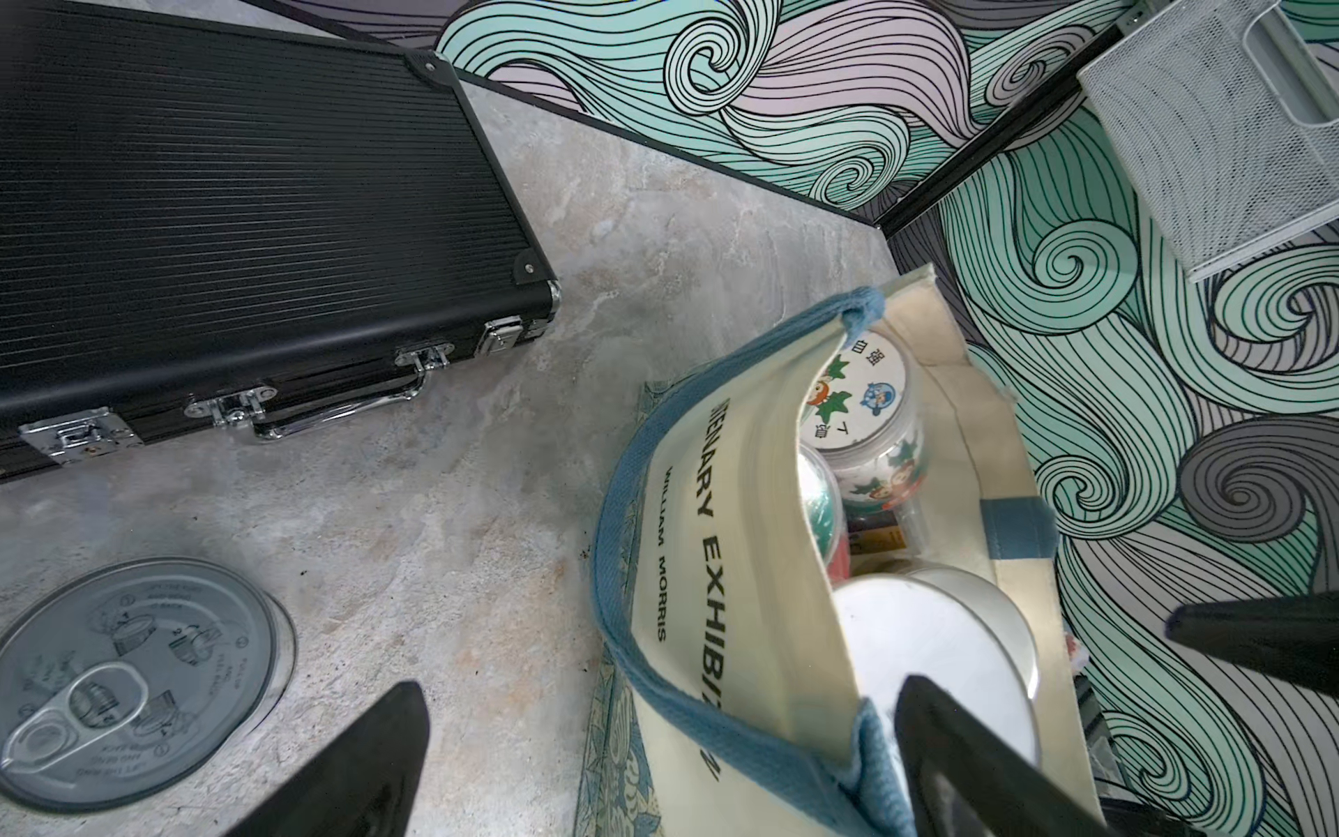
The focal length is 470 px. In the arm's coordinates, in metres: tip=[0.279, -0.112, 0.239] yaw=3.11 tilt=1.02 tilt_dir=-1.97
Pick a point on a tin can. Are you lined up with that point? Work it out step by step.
Tin can: pixel (138, 674)
Where the gripper would land if it went straight down: (464, 678)
Error right in the image ~ -0.120 m
Error up in the image ~ 0.003 m
Image right, in the arm's axes = (cos(yaw), sin(yaw)) = (cos(3.11), sin(3.11)) = (-1.000, 0.032)
Image up, in the arm's axes = (-sin(yaw), cos(yaw)) = (-0.032, -1.000)
Move = error right * image right + error up * image up = -0.120 * (-1.000, 0.032) + 0.003 * (-0.032, -1.000) = (0.120, -0.007) m
Target = tip + move = (0.279, -0.112) + (0.120, -0.007) = (0.399, -0.119) m
Distance to move = sqrt(0.120**2 + (-0.007)**2) = 0.120 m
Lined up (within 0.02 m)? 0.120 >= 0.02, so no
